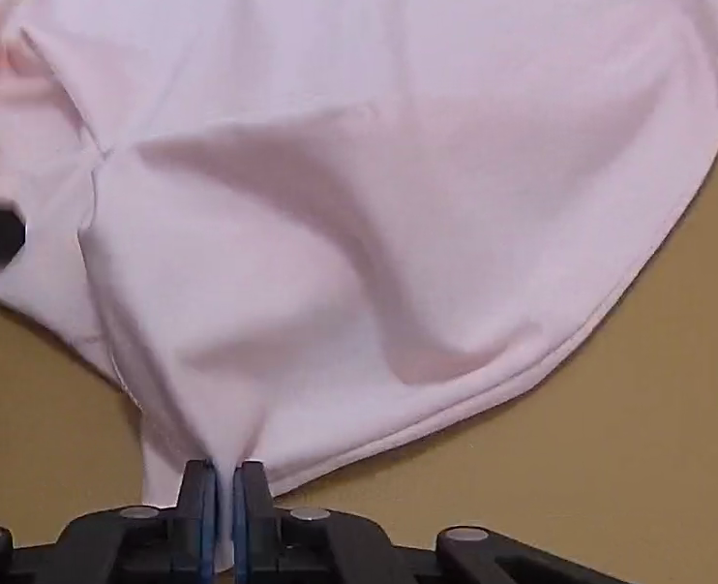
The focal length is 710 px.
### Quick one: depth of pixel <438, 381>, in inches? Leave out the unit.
7.2

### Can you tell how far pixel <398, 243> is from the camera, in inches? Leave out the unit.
7.6

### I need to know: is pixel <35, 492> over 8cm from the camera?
yes

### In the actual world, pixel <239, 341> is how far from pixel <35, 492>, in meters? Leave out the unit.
0.067

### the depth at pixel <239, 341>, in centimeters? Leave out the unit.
16.3

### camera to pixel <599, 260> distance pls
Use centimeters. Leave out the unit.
20.5

